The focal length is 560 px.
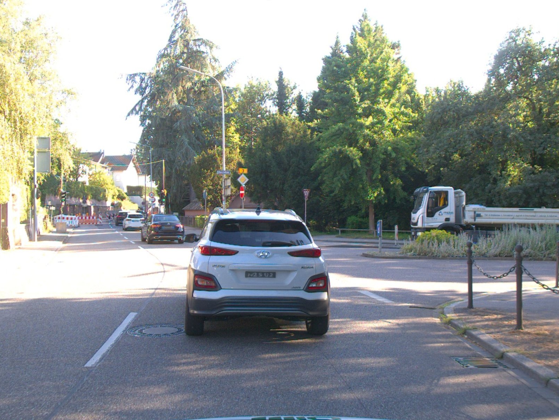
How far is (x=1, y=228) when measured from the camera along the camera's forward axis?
2380 cm

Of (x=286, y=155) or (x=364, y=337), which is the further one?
(x=286, y=155)

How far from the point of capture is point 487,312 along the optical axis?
8.73 meters

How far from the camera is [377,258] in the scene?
20525 millimetres

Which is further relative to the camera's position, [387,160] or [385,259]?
[387,160]

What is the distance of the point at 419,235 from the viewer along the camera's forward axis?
74.5ft

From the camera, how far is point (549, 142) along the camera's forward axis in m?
33.7

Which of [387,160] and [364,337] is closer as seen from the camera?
[364,337]

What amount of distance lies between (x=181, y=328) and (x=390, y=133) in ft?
109

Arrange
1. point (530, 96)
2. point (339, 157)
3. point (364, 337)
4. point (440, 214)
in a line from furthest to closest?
point (339, 157)
point (530, 96)
point (440, 214)
point (364, 337)

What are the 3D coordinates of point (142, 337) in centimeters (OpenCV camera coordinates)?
(-166, 147, 680)

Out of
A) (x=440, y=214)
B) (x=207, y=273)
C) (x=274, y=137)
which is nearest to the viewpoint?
(x=207, y=273)

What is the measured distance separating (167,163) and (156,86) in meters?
8.78

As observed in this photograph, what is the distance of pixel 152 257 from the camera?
63.8ft

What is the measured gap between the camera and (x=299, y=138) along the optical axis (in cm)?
4026

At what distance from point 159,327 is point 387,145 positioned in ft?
106

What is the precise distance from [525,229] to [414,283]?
34.7 ft

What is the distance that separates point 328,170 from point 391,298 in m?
28.6

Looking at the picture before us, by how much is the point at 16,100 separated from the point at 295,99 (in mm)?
64472

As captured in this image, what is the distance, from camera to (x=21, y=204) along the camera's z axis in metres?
28.4

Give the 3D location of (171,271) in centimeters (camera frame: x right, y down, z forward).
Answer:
(-278, 151, 1445)

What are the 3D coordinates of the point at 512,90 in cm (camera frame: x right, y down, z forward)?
(1597, -781, 3899)

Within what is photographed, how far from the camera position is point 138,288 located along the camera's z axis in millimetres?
11255
